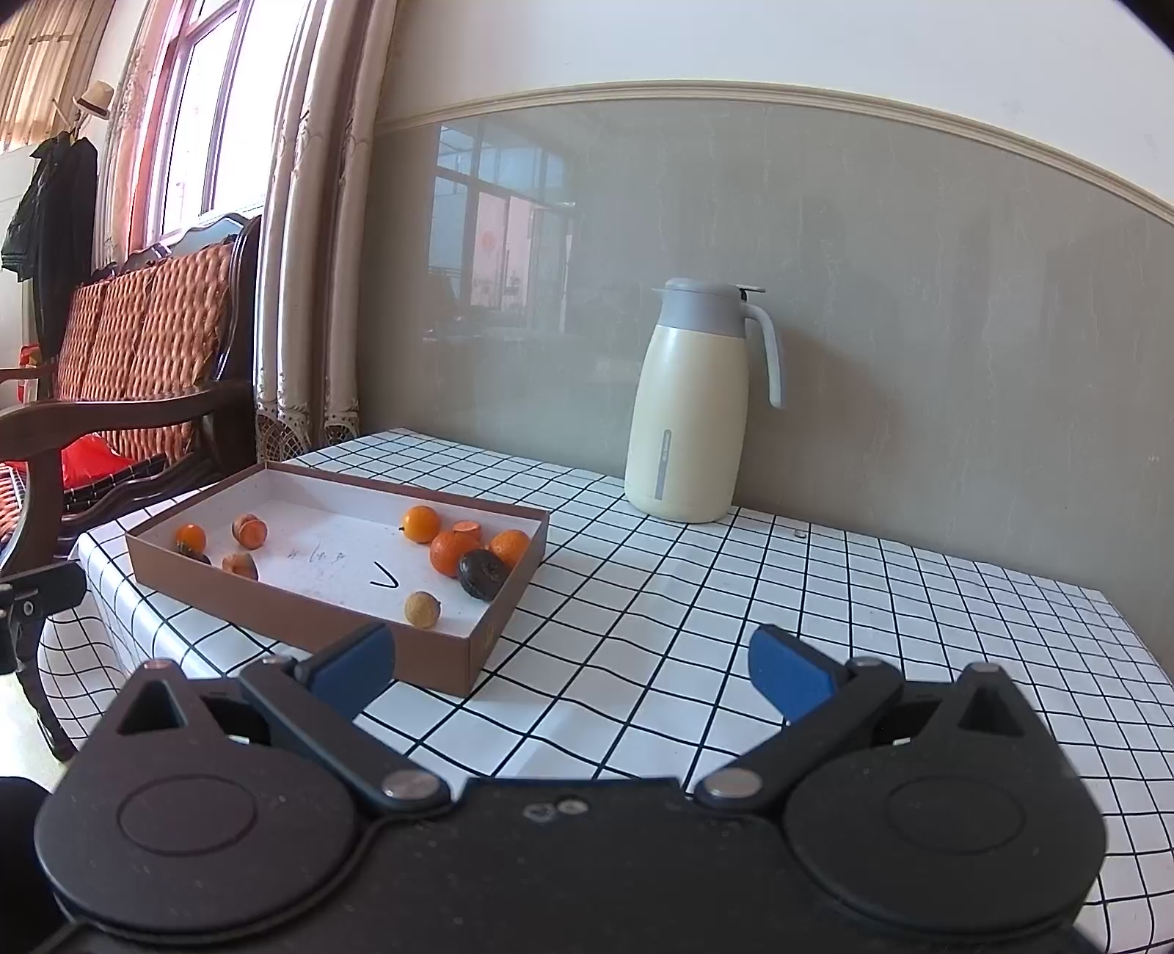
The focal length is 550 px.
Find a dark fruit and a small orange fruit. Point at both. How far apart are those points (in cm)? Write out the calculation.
Dark fruit: at (483, 574), depth ≈ 41.9 cm
Small orange fruit: at (450, 544), depth ≈ 44.5 cm
Offset across the image ≈ 3.8 cm
Depth offset = 44.5 - 41.9 = 2.6 cm
Straight-line distance = √(offset across the image² + depth offset²) = √(3.8² + 2.6²) = 4.6 cm
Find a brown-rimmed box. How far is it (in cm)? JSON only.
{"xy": [303, 555], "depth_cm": 45.2}
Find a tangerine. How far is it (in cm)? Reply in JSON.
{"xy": [511, 544], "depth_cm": 45.7}
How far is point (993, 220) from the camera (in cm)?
46.3
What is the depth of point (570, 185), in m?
0.69
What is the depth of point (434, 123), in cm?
74.5
